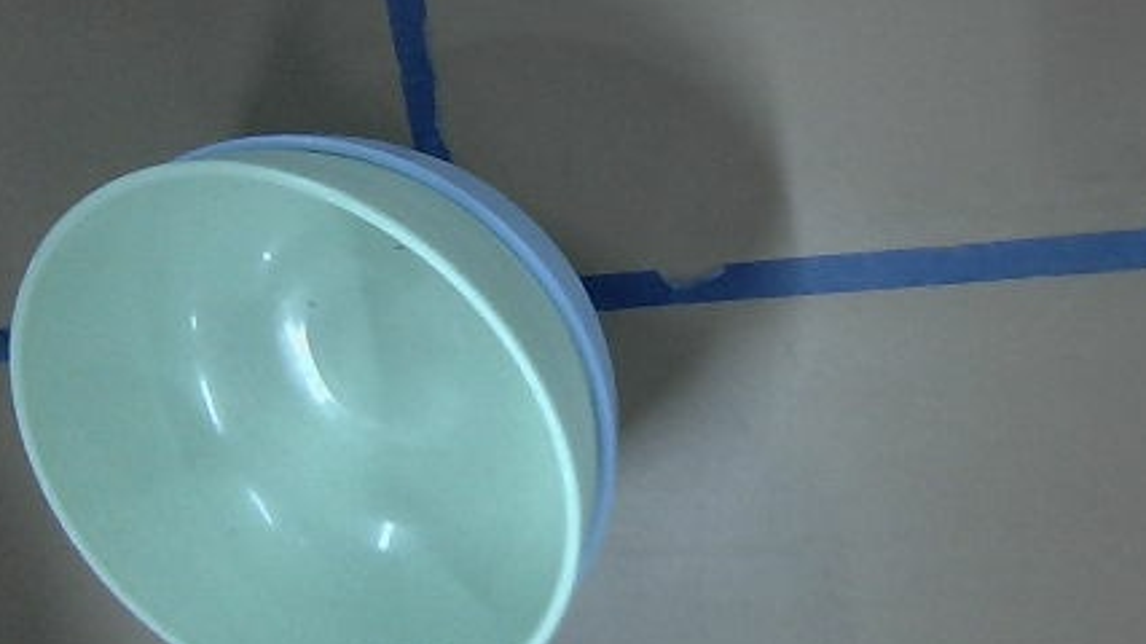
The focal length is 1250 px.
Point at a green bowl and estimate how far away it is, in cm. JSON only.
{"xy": [301, 403], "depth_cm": 31.4}
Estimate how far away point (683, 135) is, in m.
0.300
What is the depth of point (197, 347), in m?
0.296
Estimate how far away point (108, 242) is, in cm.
26.3
